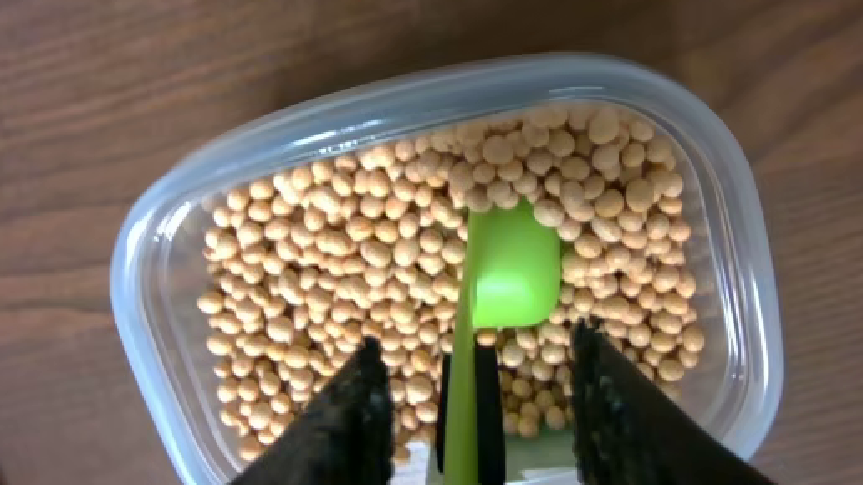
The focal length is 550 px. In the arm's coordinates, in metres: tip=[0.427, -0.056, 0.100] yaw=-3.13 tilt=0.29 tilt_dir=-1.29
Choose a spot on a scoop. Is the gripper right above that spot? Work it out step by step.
Scoop: pixel (510, 285)
Spot straight below the gripper: (477, 304)
Gap right in the image ≈ 0.008 m
Gap up in the image ≈ 0.006 m
Image right, in the arm's axes = (cos(yaw), sin(yaw)) = (cos(-3.13), sin(-3.13)) = (-1.000, -0.012)
Image up, in the arm's axes = (-sin(yaw), cos(yaw)) = (0.012, -1.000)
Move = gap right × image right + gap up × image up = 0.008 × (-1.000, -0.012) + 0.006 × (0.012, -1.000) = (-0.008, -0.006) m
Target = tip + move = (0.427, -0.056) + (-0.008, -0.006) = (0.419, -0.062) m
Length of the move = √((-0.008)² + (-0.006)²) = 0.010 m
Lined up (within 0.02 m)? 0.010 < 0.02, so yes
